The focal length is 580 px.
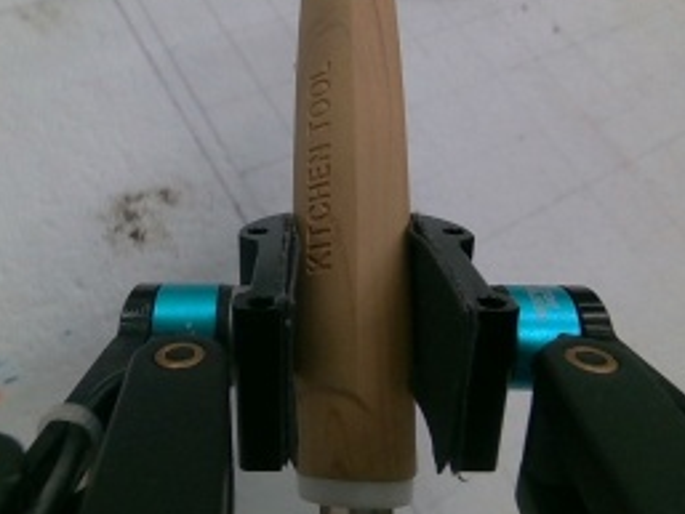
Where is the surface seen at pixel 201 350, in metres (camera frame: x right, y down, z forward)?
(-0.018, 0.012, 0.072)

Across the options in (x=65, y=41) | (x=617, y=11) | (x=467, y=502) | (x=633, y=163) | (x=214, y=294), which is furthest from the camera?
(x=617, y=11)

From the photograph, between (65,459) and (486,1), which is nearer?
(65,459)

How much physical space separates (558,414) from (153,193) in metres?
0.117

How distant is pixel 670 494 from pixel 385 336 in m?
0.046

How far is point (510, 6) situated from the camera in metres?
0.219

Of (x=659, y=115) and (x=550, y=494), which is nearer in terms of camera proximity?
(x=550, y=494)

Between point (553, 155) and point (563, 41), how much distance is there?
5.5 cm

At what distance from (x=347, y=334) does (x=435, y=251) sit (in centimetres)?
1.9

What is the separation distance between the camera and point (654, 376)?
73 millimetres

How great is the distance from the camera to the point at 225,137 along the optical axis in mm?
165

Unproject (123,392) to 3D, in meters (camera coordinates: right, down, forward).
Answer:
(-0.024, 0.015, 0.063)

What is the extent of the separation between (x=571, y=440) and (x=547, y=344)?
0.015 m

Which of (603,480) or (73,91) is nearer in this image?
(603,480)

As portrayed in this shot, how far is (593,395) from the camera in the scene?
0.068 m

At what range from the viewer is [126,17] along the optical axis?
0.173 meters

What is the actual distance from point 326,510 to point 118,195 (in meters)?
0.099

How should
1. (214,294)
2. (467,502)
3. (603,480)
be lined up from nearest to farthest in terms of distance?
(603,480) < (214,294) < (467,502)

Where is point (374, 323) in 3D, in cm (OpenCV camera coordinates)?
(0.5, 1.0, 9.3)

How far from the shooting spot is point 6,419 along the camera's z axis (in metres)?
0.122

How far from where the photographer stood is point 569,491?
0.072 meters

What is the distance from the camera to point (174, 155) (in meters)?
0.158

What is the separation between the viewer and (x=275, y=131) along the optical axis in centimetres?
17.0
